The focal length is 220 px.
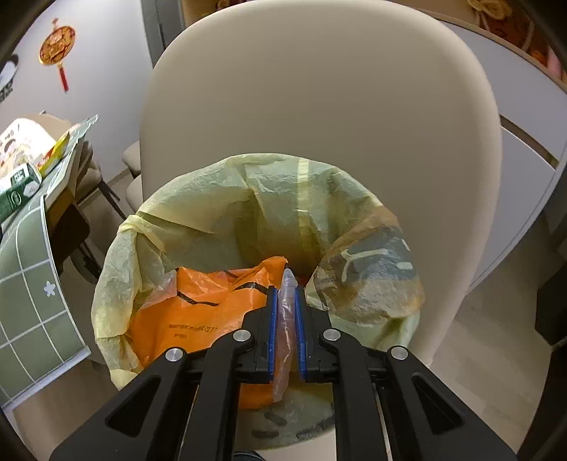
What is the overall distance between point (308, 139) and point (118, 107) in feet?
7.141

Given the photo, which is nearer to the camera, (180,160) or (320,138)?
(320,138)

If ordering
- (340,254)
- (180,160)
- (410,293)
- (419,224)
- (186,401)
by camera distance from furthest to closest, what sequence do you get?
(180,160) > (419,224) > (340,254) > (410,293) > (186,401)

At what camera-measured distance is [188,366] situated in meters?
0.063

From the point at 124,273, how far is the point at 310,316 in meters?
0.121

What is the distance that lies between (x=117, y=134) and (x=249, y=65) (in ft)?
7.093

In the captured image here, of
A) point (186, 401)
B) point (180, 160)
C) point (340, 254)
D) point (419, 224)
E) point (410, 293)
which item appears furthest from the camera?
point (180, 160)

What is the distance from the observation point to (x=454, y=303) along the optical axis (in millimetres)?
153

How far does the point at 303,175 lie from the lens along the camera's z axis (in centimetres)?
16.3

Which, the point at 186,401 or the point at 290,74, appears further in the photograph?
the point at 290,74

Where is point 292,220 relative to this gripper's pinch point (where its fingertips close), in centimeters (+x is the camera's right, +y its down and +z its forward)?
(0.6, -5.1, 4.3)

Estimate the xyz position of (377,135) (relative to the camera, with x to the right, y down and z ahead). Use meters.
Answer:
(0.069, -0.075, 0.138)

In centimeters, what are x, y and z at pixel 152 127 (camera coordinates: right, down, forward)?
(-14.9, -12.6, 19.3)

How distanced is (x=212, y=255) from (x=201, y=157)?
0.323ft

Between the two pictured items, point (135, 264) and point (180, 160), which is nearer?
point (135, 264)

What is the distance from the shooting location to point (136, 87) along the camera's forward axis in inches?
50.67

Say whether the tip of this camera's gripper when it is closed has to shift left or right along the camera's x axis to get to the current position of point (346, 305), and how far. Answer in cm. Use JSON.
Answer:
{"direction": "right", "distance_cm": 2.9}

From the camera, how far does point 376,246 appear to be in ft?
0.383

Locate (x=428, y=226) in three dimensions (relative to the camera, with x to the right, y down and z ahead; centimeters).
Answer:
(11.3, -1.0, 14.4)

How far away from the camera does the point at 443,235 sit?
14.0 centimetres

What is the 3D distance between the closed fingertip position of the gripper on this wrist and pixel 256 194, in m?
0.086

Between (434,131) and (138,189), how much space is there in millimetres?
876

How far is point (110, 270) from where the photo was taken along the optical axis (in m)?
0.109

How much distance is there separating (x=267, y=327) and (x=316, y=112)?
15.3 centimetres

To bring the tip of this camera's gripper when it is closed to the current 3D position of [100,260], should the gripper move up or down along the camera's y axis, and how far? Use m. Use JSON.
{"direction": "down", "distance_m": 0.077}

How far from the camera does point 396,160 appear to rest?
0.455 feet

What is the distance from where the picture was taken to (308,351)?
70 millimetres
